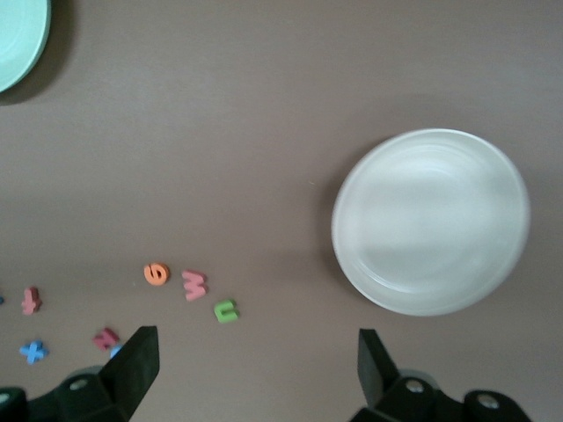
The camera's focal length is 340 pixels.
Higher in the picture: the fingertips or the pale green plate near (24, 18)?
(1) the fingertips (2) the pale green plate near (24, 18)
2
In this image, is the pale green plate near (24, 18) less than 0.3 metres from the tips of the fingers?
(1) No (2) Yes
1
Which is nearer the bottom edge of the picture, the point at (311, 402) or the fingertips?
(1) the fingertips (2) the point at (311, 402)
2
